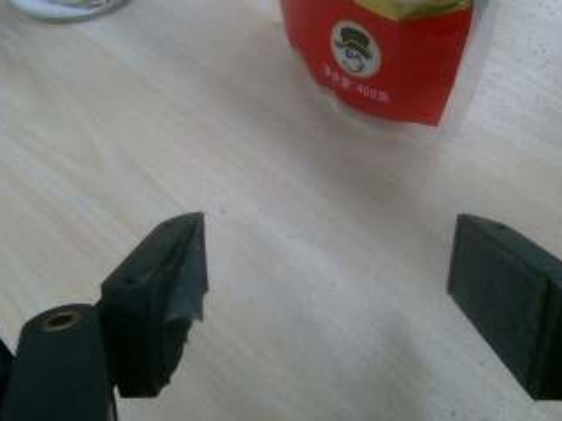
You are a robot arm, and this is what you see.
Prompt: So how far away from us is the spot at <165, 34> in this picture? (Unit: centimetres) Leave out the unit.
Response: 21.4

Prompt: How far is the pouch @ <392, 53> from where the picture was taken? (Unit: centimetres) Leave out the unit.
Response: 13.2

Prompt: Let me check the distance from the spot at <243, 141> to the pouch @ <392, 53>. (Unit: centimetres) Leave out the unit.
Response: 7.3

